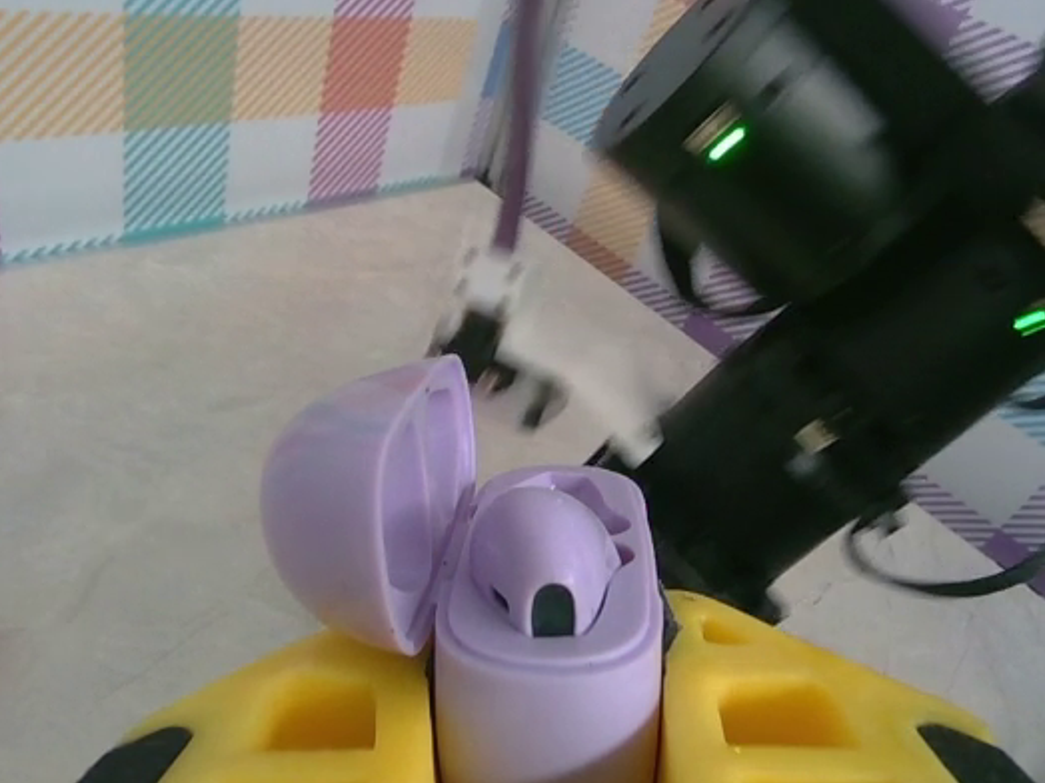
To keep a tool well away from the lid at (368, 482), on which side of the lilac earbud at (542, 552) should it wait, right or left in the image?
Answer:
right
After a 90-degree counterclockwise rotation of the image, is the lid positioned above or below the lilac earbud at (542, 552)?
Answer:
below
